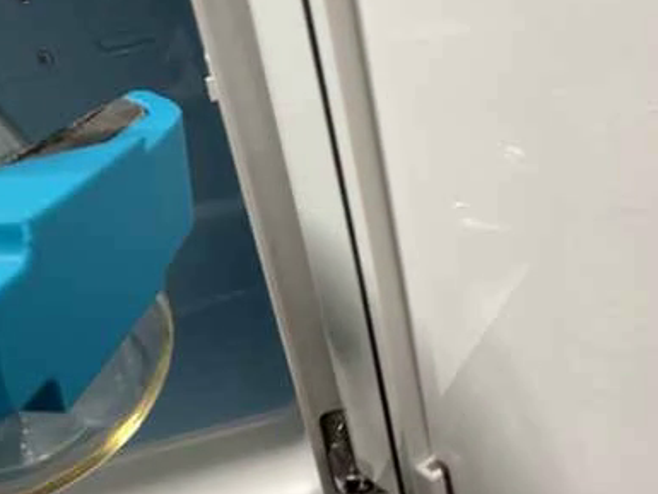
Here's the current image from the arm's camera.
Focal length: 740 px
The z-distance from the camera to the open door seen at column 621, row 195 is 12.1 cm.
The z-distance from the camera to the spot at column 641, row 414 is 13.5 cm.
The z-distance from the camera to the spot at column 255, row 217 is 22.1 cm.
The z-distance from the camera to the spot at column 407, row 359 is 19.6 cm.
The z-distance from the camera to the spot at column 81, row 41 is 38.6 cm.
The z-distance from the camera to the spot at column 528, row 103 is 13.0 cm.
